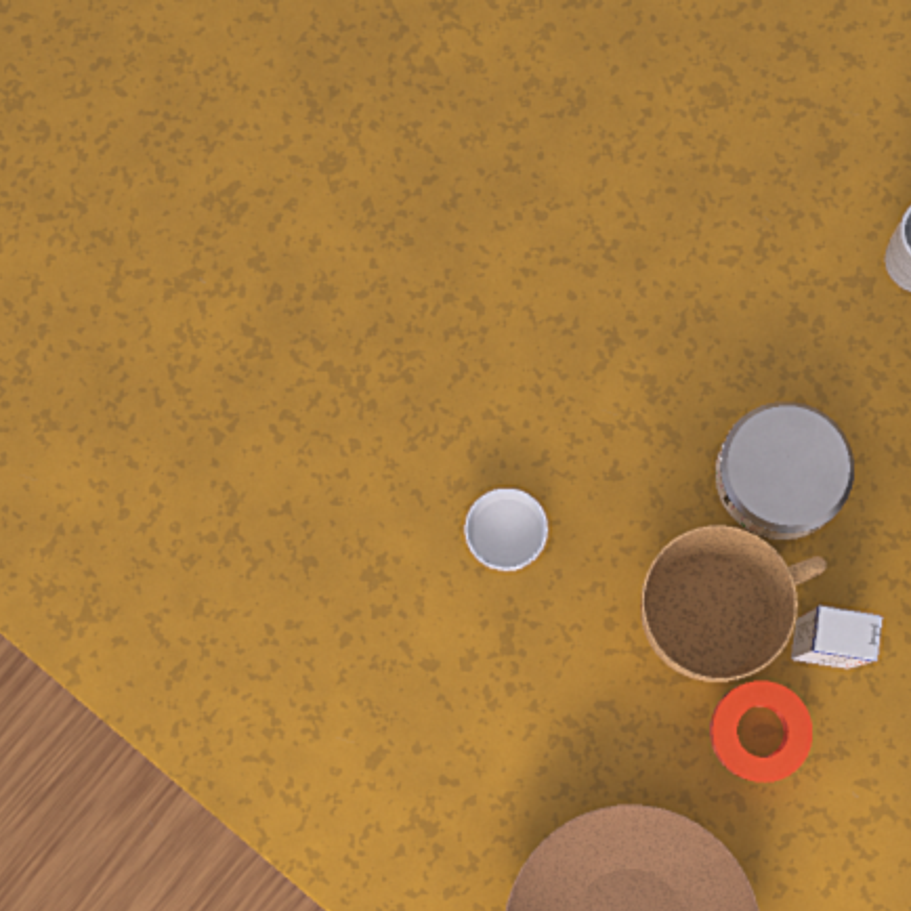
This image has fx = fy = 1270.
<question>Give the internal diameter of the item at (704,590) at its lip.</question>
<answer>8.8 centimeters.</answer>
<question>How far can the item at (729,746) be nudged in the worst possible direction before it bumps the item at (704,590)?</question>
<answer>0.7 centimeters.</answer>
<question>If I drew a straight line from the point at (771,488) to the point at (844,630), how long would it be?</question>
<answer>10.9 centimeters.</answer>
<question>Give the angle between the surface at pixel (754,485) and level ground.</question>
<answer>0 deg.</answer>
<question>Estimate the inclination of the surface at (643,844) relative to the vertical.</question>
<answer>62 deg.</answer>
